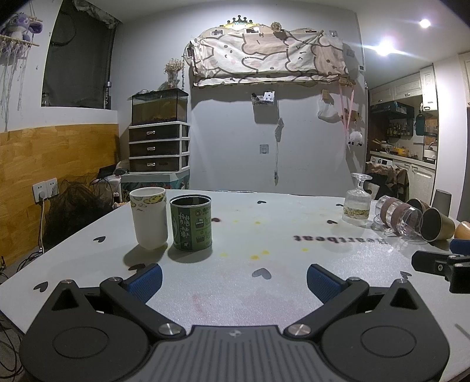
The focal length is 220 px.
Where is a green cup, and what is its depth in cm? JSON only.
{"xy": [191, 222], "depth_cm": 35.4}
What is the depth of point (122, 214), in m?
0.54
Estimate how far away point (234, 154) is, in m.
1.30
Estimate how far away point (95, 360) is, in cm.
4.0
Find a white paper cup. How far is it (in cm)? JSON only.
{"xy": [147, 200], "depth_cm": 32.9}
